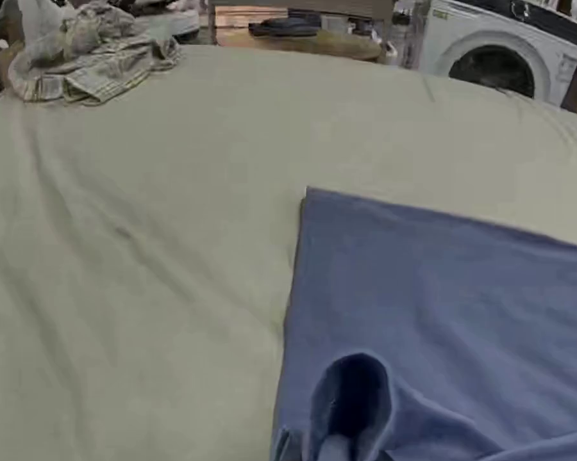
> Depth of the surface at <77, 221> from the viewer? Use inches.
12.8
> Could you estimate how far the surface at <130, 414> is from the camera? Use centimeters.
19.3
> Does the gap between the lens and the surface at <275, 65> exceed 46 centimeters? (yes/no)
yes
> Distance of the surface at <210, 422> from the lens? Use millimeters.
193
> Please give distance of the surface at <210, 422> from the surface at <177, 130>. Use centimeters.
38.6
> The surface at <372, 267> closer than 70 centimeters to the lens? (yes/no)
yes
